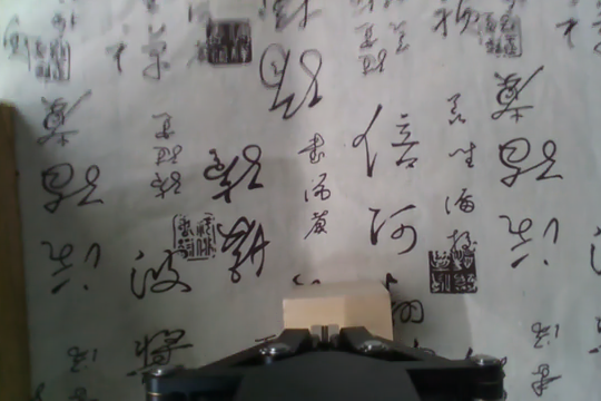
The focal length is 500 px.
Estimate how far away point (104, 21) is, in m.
0.34
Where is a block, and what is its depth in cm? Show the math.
Pixel: (336, 305)
Edge pixels: (283, 310), (391, 310)
Size in the image = 391 - 283 = 108 px
True size ≈ 5.9 cm
Distance = focal length · true size / size in the image = 500 · 5.9 / 108 = 27.3 cm
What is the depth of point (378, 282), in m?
0.32
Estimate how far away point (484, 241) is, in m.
0.33
